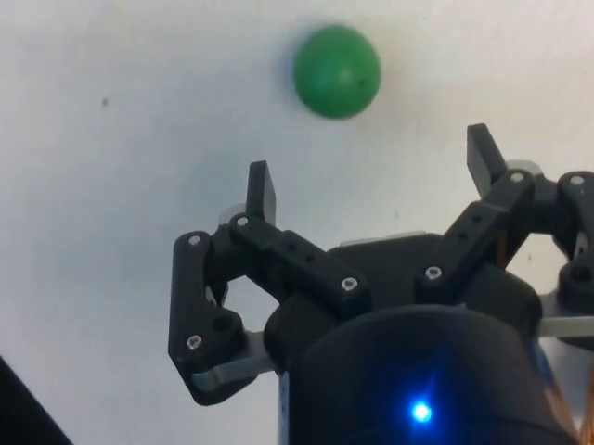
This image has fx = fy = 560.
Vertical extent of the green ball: 1.6 inches.
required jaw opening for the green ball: 1.6 inches.
